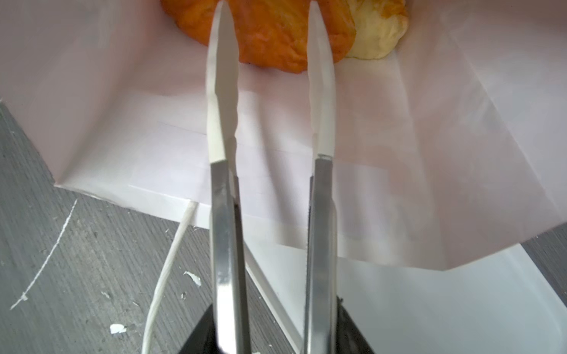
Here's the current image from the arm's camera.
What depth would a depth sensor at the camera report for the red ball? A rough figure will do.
I'd need a view that shows the red ball, and this one doesn't.
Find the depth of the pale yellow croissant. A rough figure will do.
~21 cm.
